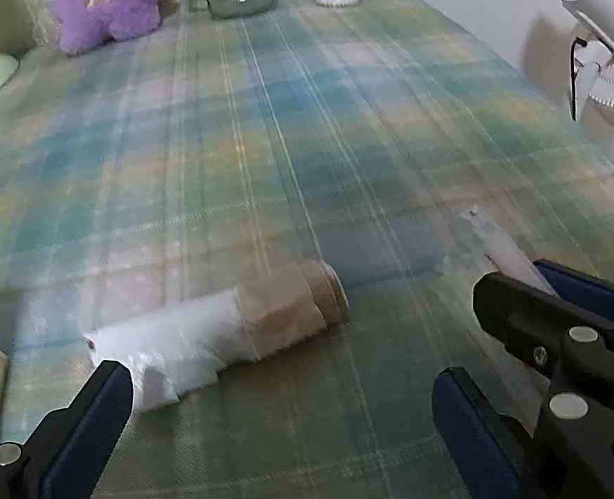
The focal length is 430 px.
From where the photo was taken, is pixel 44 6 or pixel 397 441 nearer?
pixel 397 441

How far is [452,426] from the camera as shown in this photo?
0.322ft

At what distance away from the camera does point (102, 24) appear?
0.386 meters

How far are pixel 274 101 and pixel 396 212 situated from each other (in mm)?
130

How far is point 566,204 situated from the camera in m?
0.200

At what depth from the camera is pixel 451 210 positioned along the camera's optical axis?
20.1 cm

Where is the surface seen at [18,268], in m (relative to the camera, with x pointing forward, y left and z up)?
(0.193, 0.153, -0.010)

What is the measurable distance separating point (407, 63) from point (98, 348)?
29.4cm

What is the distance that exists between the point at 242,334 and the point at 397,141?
0.150 m

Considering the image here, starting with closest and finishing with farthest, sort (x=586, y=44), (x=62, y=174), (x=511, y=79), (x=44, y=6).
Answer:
(x=62, y=174), (x=511, y=79), (x=44, y=6), (x=586, y=44)

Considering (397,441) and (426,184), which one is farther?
(426,184)

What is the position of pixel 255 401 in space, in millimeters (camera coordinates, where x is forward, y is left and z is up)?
(145, 18, -54)

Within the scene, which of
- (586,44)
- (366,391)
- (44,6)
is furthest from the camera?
(586,44)

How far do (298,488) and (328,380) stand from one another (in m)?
0.040

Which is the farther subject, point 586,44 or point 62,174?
point 586,44

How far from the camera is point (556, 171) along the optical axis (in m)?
0.218

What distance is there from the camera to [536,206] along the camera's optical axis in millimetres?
199

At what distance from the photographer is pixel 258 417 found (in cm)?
14.1

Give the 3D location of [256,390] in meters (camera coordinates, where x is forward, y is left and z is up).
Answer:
(0.148, 0.018, -0.050)

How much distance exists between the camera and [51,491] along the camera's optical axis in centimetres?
6.1

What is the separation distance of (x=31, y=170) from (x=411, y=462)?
287mm

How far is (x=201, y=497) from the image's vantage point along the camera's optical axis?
122 millimetres

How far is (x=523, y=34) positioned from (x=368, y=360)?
0.704 meters
